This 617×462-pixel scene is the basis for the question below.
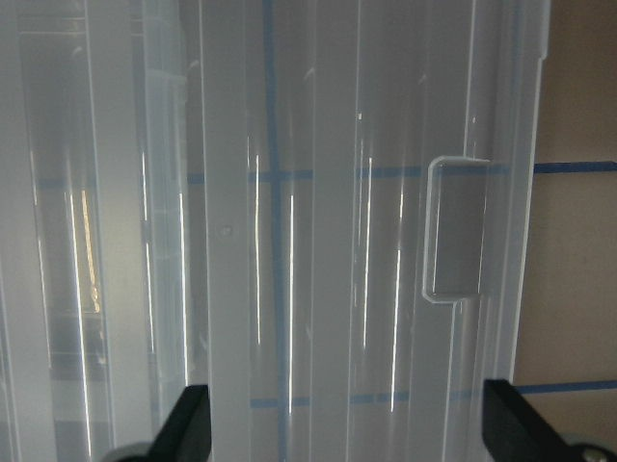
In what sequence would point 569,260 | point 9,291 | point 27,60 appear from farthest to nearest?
point 569,260 > point 9,291 > point 27,60

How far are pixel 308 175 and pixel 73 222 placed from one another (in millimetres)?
224

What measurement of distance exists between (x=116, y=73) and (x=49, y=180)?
0.116 meters

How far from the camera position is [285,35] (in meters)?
0.404

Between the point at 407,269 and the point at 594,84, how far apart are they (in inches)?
9.91

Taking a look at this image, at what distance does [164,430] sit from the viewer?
11.8 cm

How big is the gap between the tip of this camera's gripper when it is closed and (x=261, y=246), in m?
0.281

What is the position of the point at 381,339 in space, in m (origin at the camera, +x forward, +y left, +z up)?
(0.453, -0.072, -0.108)

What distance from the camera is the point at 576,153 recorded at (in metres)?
0.435

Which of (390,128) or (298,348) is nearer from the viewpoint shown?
(390,128)

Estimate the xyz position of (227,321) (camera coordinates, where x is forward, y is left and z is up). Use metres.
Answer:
(0.440, 0.081, -0.088)

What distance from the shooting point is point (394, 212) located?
1.424ft

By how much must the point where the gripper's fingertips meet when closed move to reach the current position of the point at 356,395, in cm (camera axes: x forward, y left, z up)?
(30.1, -3.6, -11.0)

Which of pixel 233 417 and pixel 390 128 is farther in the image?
pixel 233 417

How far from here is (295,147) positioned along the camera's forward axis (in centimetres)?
42.0

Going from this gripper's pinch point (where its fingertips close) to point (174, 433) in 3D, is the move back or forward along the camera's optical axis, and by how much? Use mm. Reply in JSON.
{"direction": "back", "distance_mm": 44}

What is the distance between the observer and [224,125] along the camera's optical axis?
0.413 metres

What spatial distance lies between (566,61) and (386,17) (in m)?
0.177

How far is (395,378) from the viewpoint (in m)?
0.460

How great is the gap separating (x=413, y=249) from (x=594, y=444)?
0.974 ft

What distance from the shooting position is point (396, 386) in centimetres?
46.2

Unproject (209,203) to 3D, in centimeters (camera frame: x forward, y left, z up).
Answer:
(42.2, 9.4, 2.8)

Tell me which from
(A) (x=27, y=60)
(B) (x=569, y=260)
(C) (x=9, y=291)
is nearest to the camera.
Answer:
(A) (x=27, y=60)

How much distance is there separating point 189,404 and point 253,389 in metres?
0.340

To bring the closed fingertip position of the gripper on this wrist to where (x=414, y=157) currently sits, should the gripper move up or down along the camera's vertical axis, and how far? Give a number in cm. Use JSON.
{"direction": "up", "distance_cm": 13.0}

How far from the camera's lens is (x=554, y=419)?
1.566 ft

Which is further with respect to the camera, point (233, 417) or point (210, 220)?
point (233, 417)
